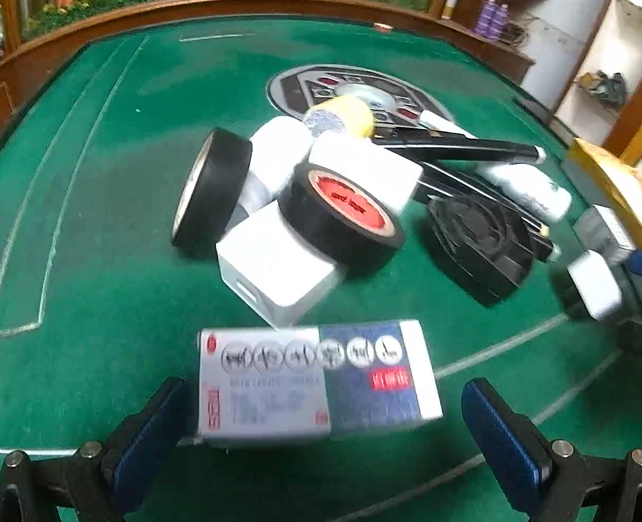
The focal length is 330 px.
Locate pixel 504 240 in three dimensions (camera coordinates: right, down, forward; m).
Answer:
(0.099, -0.013, 0.156)

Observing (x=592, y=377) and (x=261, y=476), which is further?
(x=592, y=377)

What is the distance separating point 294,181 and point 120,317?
0.098m

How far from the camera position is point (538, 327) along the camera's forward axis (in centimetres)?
15.7

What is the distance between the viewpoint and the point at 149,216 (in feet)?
0.534

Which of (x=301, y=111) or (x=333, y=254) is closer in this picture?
(x=333, y=254)

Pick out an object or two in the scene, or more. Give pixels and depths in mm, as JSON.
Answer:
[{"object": "white charger block", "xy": [278, 269], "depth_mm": 122}, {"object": "flat printed box", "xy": [314, 383], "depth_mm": 98}, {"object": "green bench", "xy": [67, 253], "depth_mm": 140}]

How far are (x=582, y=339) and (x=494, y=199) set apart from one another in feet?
0.376

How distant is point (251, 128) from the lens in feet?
0.745

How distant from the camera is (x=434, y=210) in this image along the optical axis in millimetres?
163

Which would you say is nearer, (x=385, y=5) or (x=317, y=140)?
(x=317, y=140)

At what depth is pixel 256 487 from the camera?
0.095m

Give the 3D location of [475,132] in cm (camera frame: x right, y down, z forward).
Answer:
(16.2, -13.9, 29.9)

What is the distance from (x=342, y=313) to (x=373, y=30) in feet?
2.122

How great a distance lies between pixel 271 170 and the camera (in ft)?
0.532

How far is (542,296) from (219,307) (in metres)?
0.190

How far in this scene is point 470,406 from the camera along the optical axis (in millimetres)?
98

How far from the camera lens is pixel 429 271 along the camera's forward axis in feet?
0.553
